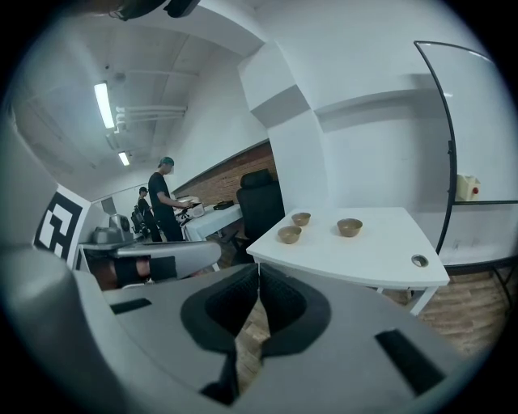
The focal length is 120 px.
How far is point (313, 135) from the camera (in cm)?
74.3
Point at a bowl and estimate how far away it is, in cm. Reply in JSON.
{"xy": [290, 236], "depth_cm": 53.5}
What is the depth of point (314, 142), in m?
0.758
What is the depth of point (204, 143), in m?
1.740
